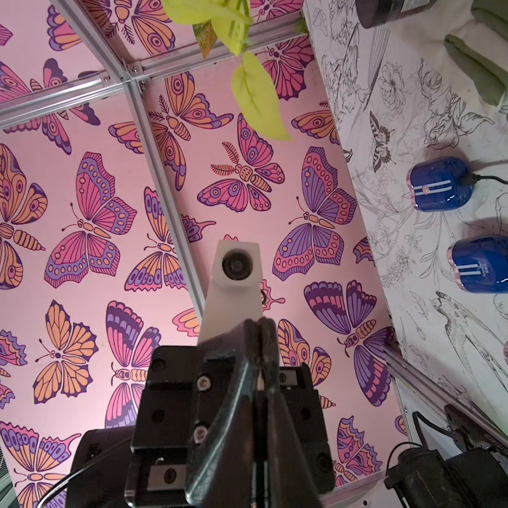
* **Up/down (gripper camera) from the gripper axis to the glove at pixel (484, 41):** up
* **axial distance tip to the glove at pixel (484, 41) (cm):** 22
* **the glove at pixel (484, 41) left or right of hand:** right
